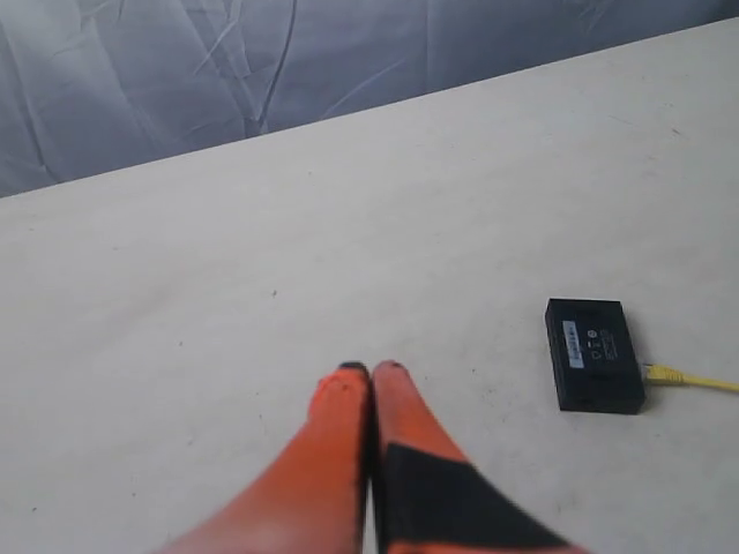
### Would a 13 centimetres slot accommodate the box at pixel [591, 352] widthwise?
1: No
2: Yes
2: Yes

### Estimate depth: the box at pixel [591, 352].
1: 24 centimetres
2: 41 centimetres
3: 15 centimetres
2: 41 centimetres

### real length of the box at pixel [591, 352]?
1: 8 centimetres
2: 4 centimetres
1: 8 centimetres

